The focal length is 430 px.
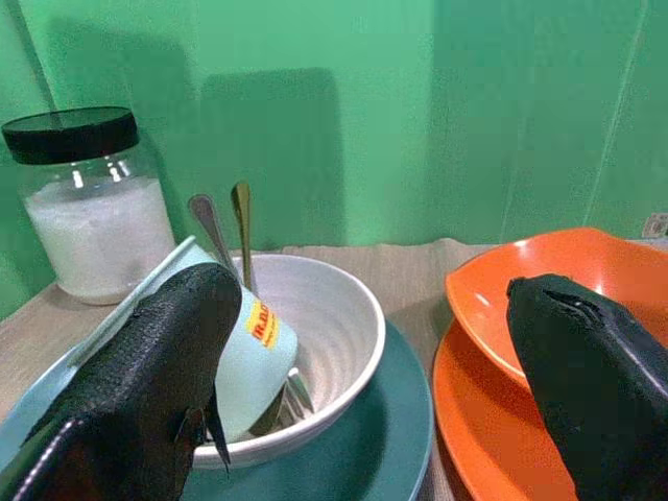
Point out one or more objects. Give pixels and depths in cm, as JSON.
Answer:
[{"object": "white bowl", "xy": [313, 343], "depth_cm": 27.7}, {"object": "cup", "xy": [256, 350], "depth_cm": 20.3}]

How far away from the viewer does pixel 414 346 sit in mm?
310

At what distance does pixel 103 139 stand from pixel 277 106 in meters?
0.147

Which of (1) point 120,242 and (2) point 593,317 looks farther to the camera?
(1) point 120,242

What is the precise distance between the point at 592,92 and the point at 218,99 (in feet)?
1.090

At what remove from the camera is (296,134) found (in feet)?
1.322

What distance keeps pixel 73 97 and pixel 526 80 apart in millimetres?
412

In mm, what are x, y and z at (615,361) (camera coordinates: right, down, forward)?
(44, 17, 66)

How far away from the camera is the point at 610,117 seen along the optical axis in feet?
1.241

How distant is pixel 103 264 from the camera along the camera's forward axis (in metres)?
0.365

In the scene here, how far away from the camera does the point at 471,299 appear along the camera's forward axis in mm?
280

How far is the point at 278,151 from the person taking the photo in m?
0.411

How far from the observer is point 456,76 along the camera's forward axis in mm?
371

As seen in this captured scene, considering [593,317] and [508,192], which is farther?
[508,192]

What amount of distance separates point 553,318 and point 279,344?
0.153 metres

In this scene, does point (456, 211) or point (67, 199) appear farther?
point (456, 211)

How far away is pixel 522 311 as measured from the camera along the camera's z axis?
93 millimetres

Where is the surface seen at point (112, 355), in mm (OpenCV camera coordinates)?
(-33, 16, 64)
